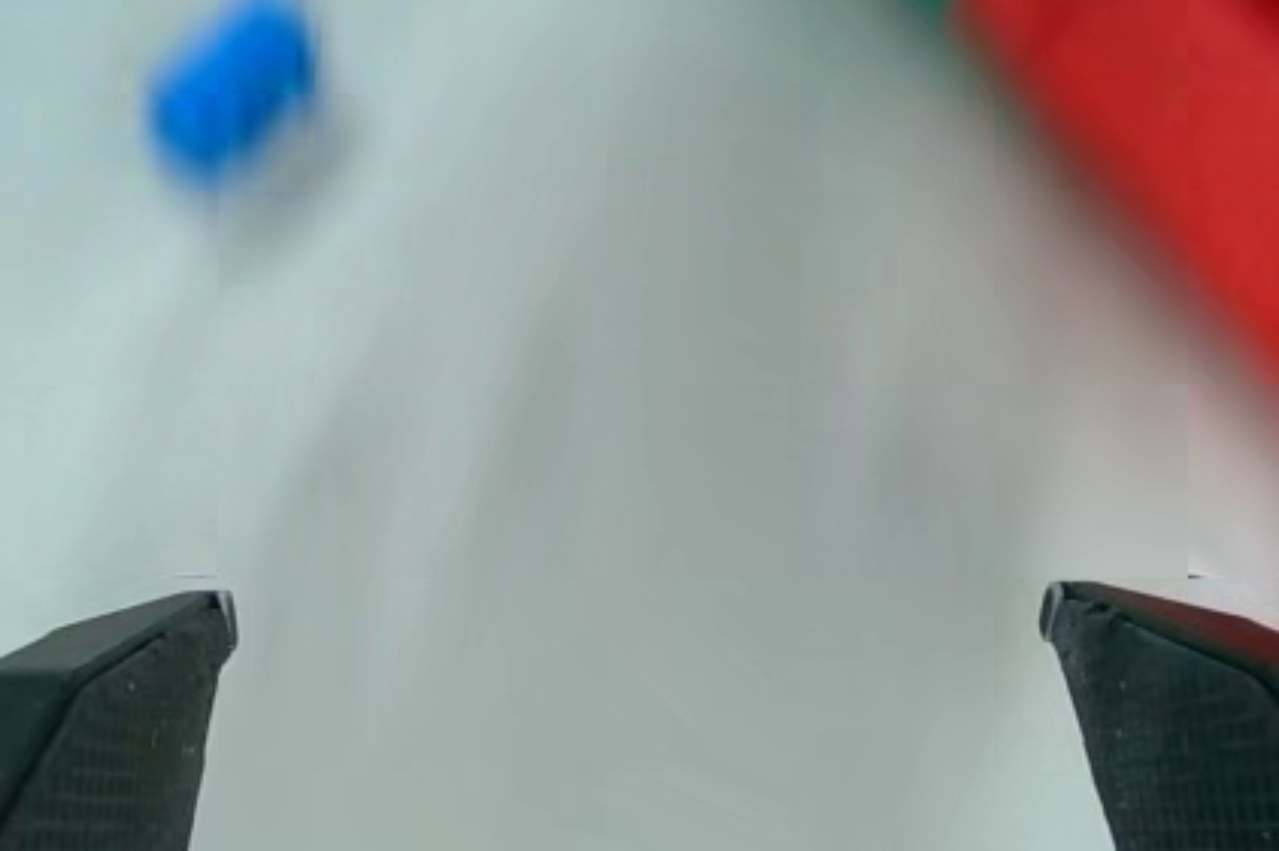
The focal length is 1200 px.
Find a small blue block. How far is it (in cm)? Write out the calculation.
Position in the image: (237, 83)
Edge pixels: (164, 151), (307, 25)
Span in pixels = sqrt((307 - 164)^2 + (151 - 25)^2) = 191 px
Real span ≈ 3.2 cm
Distance from the camera = focal length * real span / span in pixels = 1200 * 3.2 / 191 = 20.1 cm
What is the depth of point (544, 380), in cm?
19.5
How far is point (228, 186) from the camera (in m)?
0.20
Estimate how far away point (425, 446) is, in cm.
18.9
